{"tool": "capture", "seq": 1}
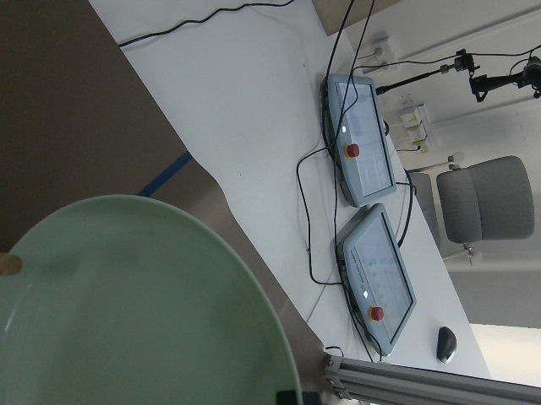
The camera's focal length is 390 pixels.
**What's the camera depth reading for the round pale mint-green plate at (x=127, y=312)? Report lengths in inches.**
7.9 in

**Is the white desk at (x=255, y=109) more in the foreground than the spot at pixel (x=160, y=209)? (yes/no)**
no

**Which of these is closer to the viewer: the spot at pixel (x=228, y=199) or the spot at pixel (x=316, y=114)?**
the spot at pixel (x=228, y=199)

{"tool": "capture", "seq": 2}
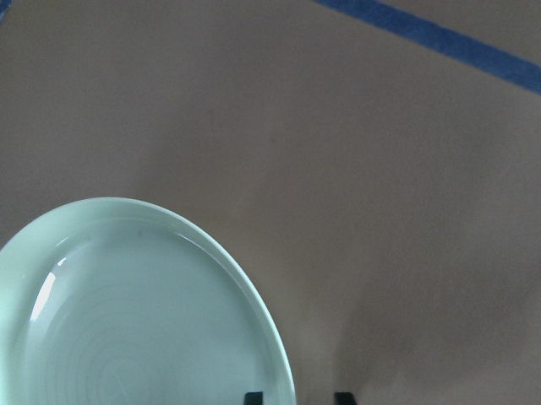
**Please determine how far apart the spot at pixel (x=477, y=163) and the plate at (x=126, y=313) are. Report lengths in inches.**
6.8 in

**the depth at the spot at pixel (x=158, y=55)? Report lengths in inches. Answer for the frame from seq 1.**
21.7 in

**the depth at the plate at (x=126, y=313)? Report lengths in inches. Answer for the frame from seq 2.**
7.6 in

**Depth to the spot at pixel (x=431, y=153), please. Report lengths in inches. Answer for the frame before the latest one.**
94.1 in

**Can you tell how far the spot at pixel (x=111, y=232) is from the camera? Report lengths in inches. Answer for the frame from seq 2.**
7.8 in

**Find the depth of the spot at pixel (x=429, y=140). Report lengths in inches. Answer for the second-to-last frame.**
91.7 in

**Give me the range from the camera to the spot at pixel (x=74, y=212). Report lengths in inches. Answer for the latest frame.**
7.9 in

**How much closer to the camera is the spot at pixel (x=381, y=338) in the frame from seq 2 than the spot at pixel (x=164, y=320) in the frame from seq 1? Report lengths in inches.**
1.6 in

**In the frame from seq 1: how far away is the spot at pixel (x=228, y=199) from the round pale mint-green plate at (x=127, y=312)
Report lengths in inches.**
16.6 in

